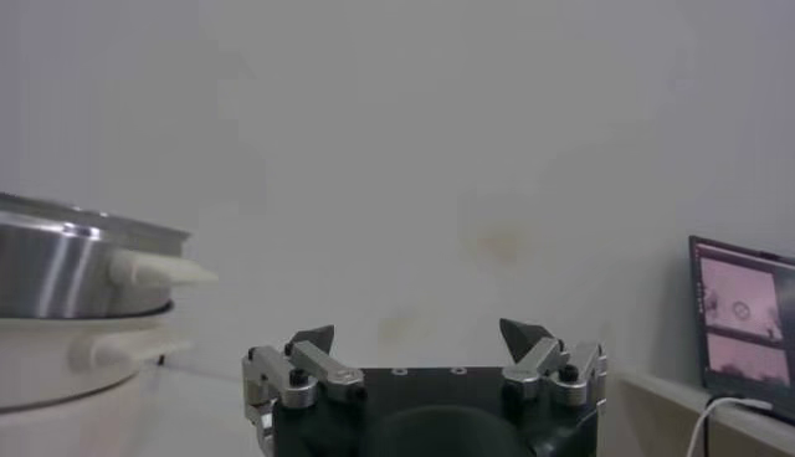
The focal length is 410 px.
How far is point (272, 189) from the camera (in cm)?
73.9
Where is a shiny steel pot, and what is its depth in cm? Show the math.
Location: (92, 263)
Endpoints: (107, 214), (107, 317)
Span in the image = 317 - 214 = 103 px
Actual span: about 7.5 cm
Depth = focal length * actual span / span in the image = 410 * 7.5 / 103 = 29.9 cm
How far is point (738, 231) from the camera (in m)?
0.775
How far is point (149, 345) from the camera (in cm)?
30.7
